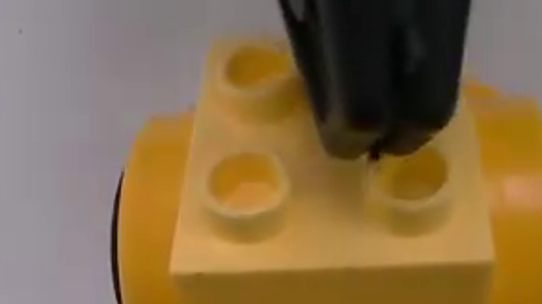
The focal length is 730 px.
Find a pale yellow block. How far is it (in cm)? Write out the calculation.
Position in the image: (330, 303)
Opposite edges: (183, 189), (492, 242)
Span in the image = √((492 − 183)² + (242 − 189)²) = 314 px
True span ≈ 3.4 cm
Depth = focal length × true span ÷ span in the image = 730 × 3.4 ÷ 314 = 7.9 cm
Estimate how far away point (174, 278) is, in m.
0.08
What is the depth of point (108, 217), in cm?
12.4
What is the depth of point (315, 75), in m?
0.07
